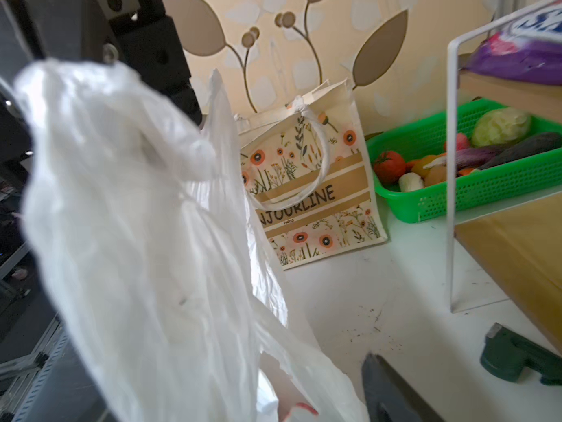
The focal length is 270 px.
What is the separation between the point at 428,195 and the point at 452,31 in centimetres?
36.4

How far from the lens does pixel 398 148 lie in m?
0.727

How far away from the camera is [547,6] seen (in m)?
0.222

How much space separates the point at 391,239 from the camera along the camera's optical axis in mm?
587

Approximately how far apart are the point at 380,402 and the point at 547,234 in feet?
1.085

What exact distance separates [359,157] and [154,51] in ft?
1.526

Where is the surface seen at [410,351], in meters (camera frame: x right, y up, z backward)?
(0.186, -0.191, -0.412)

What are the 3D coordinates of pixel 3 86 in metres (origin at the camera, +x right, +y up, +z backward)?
(-0.078, 0.033, -0.071)

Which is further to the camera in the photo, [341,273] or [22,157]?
[341,273]

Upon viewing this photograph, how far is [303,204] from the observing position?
557 mm

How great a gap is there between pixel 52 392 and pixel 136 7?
0.768 meters

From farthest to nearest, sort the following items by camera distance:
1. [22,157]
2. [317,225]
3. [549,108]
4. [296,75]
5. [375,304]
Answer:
[296,75], [317,225], [375,304], [549,108], [22,157]

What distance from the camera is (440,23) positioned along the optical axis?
0.624m

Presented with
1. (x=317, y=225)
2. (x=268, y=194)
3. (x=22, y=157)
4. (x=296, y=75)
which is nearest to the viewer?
(x=22, y=157)

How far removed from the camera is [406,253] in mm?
546

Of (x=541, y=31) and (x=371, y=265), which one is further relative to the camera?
(x=371, y=265)

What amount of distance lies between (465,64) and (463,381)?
350mm

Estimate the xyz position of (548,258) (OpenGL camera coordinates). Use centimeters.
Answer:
(25.5, -4.3, -28.5)

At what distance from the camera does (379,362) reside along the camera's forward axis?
86 millimetres

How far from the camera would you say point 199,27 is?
22.27 inches

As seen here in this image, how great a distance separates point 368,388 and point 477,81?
0.240m

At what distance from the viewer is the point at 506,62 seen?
0.689ft

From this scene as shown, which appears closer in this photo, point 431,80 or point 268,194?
point 268,194
